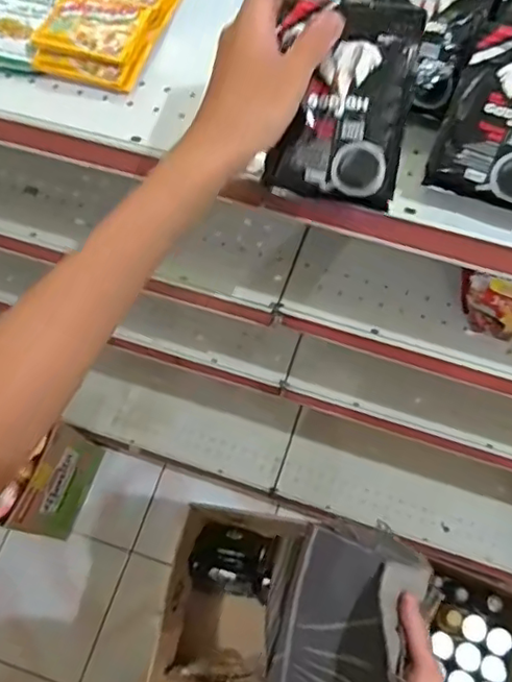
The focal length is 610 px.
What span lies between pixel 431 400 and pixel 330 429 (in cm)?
38.8

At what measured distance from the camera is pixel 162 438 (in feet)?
4.457

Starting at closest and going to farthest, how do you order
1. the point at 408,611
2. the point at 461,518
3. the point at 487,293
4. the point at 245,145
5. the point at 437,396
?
1. the point at 245,145
2. the point at 408,611
3. the point at 487,293
4. the point at 437,396
5. the point at 461,518

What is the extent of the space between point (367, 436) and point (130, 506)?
0.590 metres

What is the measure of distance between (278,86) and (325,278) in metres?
0.379

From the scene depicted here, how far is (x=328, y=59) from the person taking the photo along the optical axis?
1.277 feet

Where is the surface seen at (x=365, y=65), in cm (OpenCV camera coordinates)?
(7.0, -17.6, 38.3)

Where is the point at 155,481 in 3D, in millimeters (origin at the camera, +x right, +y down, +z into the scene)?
(-238, 334, 1472)

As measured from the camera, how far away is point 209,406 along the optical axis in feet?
4.419

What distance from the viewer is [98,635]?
138.7 centimetres

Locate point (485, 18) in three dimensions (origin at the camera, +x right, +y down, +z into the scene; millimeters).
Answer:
(174, -245, 451)

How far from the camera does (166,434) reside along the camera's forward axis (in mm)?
1355

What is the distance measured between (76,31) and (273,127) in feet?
0.906

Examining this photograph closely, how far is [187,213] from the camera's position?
1.215ft

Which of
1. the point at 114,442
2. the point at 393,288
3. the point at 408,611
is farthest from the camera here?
the point at 114,442

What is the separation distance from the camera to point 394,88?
38.6 centimetres

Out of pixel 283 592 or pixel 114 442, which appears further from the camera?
pixel 114 442

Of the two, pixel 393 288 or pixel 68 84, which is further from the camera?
pixel 393 288

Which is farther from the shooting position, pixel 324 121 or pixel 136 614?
pixel 136 614

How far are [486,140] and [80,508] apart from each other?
4.265ft

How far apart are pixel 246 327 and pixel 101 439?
57.9cm

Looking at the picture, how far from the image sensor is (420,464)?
1.271 meters

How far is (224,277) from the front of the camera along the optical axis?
0.764m
